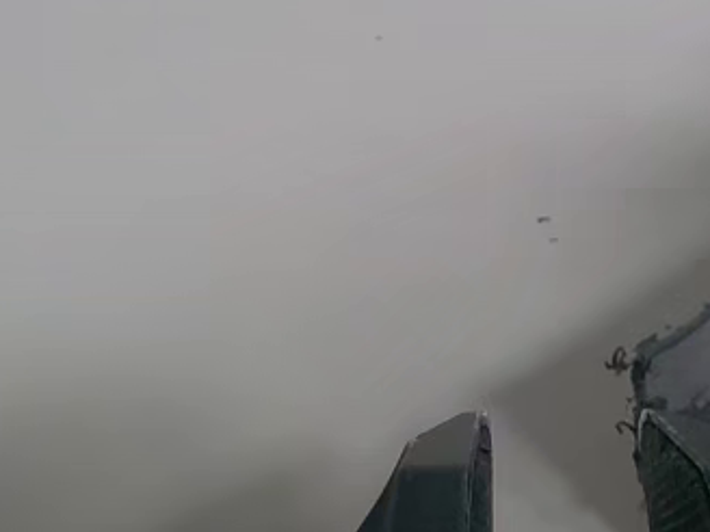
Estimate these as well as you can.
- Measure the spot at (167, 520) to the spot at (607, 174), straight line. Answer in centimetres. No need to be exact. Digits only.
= 12
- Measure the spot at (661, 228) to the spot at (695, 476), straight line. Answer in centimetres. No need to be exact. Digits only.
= 12
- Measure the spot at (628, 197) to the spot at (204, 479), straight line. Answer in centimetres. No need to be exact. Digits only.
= 11
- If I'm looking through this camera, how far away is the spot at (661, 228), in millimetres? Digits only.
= 182
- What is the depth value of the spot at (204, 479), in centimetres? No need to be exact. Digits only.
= 15
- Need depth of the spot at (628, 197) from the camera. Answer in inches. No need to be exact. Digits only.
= 7
